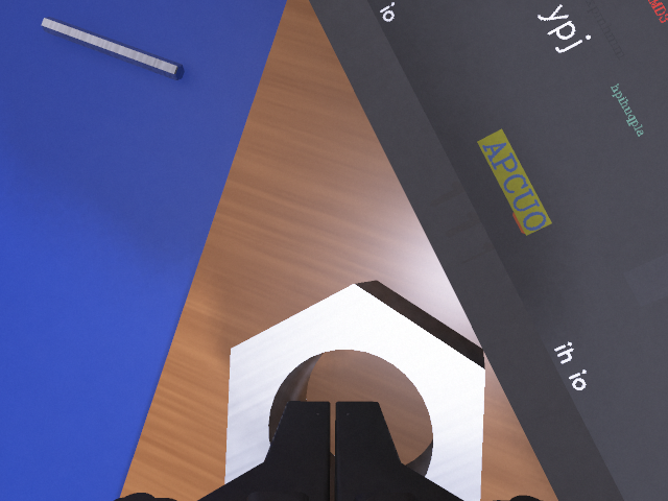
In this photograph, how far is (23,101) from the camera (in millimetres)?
127

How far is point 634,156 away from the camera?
93 millimetres

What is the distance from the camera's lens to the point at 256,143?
0.112 meters

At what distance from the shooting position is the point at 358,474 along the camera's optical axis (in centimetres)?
6.9

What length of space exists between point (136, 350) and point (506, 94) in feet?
0.285

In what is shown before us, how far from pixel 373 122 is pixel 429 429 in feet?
0.192

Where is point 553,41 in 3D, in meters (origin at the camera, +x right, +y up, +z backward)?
(0.037, 0.035, -0.096)

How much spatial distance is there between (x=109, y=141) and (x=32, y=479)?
0.074 meters

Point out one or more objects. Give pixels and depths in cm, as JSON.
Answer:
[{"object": "nut", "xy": [382, 334], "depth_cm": 8.4}]

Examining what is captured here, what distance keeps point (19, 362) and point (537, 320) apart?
0.352 ft

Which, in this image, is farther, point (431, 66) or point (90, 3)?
point (90, 3)

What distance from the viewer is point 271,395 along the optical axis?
0.290ft

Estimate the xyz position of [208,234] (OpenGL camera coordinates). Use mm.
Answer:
(-25, 3, -116)

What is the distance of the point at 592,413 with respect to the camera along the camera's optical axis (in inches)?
3.68

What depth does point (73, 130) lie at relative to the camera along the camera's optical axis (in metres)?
0.124

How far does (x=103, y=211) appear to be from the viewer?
12.1cm
